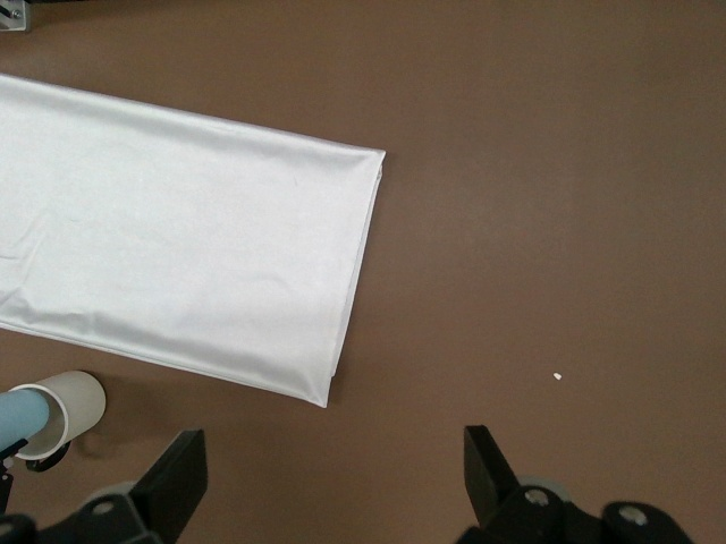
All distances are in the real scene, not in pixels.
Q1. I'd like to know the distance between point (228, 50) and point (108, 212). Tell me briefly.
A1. Roughly 27.9 cm.

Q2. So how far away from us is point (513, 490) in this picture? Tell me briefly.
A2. Looks like 11.2 cm.

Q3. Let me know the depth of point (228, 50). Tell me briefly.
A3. The depth is 59.5 cm.

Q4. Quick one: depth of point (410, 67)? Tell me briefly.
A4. About 58.4 cm.

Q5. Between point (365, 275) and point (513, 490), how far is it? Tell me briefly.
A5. 48.7 cm

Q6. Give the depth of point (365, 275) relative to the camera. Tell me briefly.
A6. Roughly 59.5 cm.

